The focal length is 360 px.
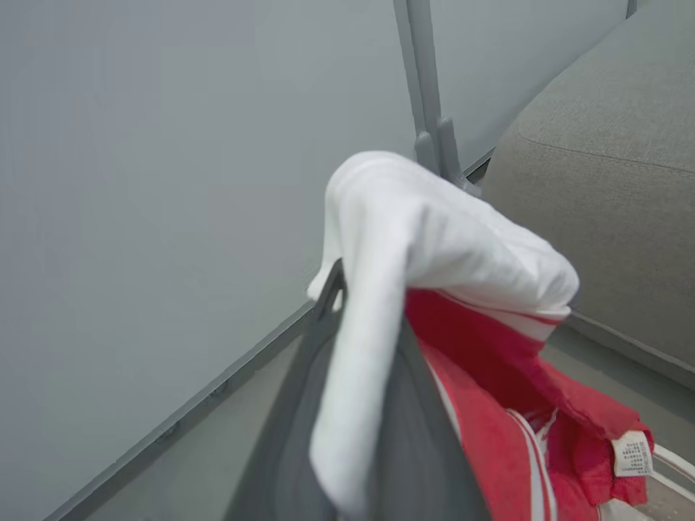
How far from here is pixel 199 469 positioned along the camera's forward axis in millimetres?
575

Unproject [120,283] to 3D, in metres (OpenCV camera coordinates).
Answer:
(-0.283, 0.028, 0.436)

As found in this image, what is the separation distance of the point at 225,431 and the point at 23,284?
387 millimetres

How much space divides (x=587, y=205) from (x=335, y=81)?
0.37 m

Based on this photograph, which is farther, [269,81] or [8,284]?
[269,81]

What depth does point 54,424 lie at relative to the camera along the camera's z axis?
1.472ft

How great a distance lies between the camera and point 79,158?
359mm

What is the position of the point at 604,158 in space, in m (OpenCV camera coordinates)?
(0.264, -0.105, 0.351)

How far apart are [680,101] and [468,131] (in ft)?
1.45

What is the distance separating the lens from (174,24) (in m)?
0.36

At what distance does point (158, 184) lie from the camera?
419 millimetres

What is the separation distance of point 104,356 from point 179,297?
11.8cm

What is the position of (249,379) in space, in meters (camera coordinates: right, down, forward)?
(-0.184, 0.225, 0.672)

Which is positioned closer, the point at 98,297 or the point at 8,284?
the point at 8,284

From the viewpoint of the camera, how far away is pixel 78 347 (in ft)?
1.42

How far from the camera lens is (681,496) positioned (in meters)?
0.30

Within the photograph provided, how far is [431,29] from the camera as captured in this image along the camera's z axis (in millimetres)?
586

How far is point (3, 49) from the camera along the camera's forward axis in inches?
11.30

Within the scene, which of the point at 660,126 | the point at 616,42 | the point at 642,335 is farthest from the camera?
the point at 616,42

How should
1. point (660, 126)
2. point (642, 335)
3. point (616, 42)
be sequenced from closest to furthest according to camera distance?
point (660, 126) → point (642, 335) → point (616, 42)

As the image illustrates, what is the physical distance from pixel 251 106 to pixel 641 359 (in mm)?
590

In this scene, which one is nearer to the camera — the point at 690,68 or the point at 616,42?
the point at 690,68

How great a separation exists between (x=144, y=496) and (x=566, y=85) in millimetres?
882
